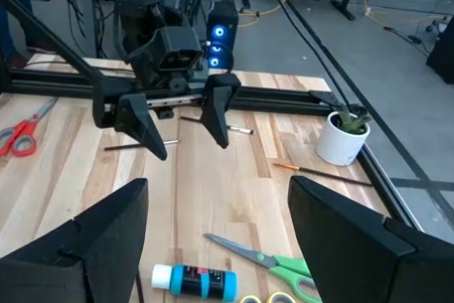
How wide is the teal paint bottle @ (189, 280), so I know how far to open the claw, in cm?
2.9

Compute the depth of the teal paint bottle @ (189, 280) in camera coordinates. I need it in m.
0.369

